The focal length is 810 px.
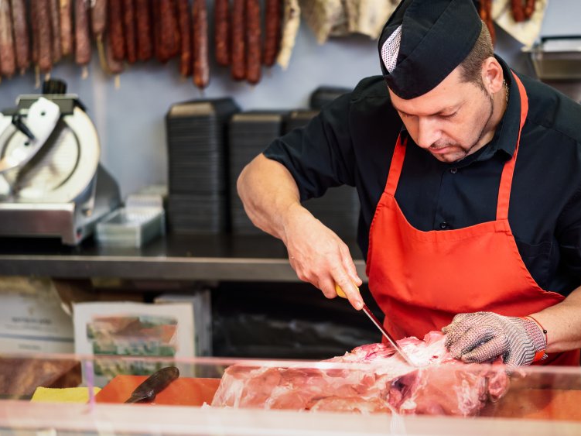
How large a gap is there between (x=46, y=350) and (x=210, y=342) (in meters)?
0.76

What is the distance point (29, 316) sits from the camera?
371 cm

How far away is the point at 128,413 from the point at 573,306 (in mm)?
1096

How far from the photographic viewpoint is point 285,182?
2.26 m

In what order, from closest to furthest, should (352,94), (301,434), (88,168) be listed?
(301,434), (352,94), (88,168)

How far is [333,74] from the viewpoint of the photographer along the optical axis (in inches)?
158

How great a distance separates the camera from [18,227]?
3545 mm

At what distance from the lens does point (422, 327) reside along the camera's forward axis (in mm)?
2113

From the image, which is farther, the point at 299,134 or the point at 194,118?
the point at 194,118

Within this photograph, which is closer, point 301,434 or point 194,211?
point 301,434

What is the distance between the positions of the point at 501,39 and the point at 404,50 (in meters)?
2.20

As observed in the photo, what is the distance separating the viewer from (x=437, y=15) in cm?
182

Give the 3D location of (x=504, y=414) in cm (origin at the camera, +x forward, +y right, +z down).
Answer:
(132, 35, 32)

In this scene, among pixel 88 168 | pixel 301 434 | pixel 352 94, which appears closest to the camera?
pixel 301 434

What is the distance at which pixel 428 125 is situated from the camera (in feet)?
6.02

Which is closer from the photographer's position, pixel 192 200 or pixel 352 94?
pixel 352 94

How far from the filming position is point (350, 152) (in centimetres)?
230

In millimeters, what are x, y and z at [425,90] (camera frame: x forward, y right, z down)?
(1783, 300, -281)

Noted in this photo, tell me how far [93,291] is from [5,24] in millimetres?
1377

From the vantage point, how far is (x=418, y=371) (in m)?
1.55

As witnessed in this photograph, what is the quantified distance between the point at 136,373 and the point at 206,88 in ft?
8.90

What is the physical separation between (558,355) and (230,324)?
6.02ft

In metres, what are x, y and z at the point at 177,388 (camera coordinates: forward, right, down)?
(1.57, -0.22, 0.33)
